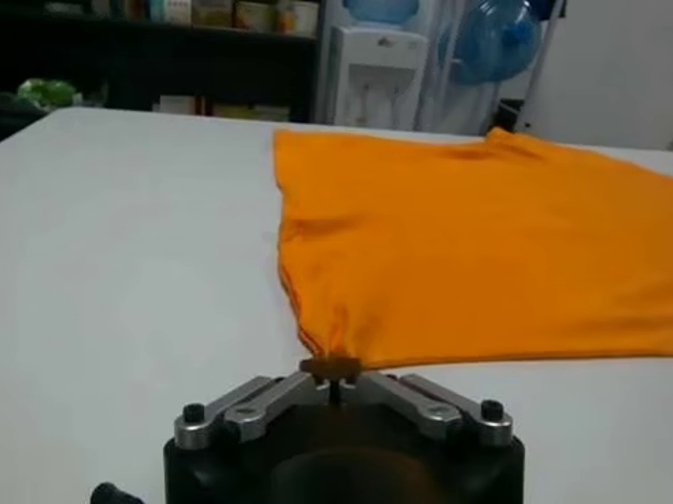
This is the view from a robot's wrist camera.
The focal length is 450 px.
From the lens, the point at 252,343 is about 24.4 cm away.
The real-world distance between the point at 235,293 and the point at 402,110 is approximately 151.8 cm.
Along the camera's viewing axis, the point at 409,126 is 170.1 cm out.
